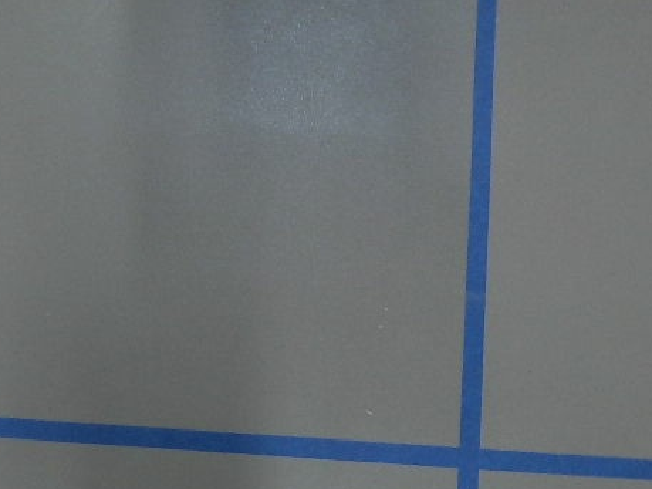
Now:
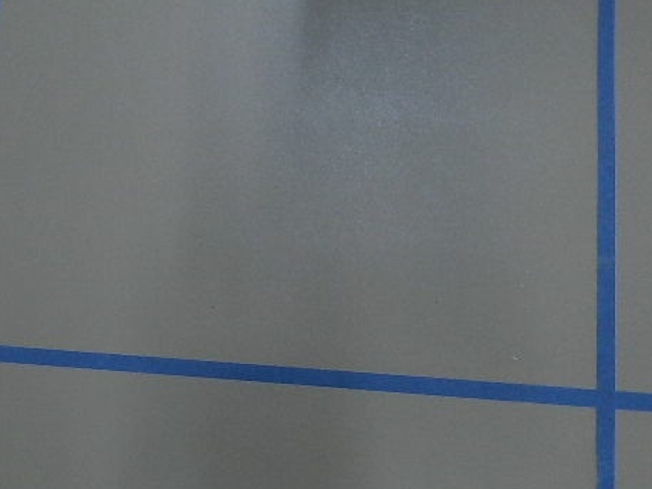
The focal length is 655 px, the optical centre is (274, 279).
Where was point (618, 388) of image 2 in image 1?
[483, 446]
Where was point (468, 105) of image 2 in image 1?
[324, 108]
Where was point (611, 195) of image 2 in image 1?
[485, 220]
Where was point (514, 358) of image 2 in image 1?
[369, 412]
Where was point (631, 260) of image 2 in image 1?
[504, 297]
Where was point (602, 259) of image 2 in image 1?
[472, 295]
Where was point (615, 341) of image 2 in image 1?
[482, 391]
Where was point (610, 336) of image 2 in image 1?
[476, 385]
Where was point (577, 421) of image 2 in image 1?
[440, 484]
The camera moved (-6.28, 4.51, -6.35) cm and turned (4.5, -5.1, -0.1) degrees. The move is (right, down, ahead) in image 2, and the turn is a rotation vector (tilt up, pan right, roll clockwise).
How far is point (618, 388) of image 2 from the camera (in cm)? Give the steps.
Same point in image 1: (483, 446)
Lens distortion: small
Without the rotation = (483, 446) rotated by (-4.5, 5.1, 0.1) degrees = (555, 509)
Disparity in y = 509 − 388 = 121 px
Pixels from centre = 509 − 279 = 230 px
Depth = (focal length × move down − pixels from centre × move ahead) / disparity = (655 × 4.51 − 230 × (-6.35)) / 121 = (2954.05 − (-1460.5)) / 121 = 4414.55 / 121 = 36.5 cm
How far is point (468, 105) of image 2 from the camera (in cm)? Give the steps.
Same point in image 1: (324, 108)
Lens distortion: small
Without the rotation = (324, 108) rotated by (-4.5, 5.1, 0.1) degrees = (382, 161)
Disparity in x = 382 − 468 = -86 px
Pixels from centre = 382 − 274 = 108 px
Depth = (focal length × move right − pixels from centre × move ahead) / disparity = (655 × (-6.28) − 108 × (-6.35)) / (-86) = (-4113.4 − (-685.8)) / (-86) = -3427.6 / (-86) = 39.9 cm
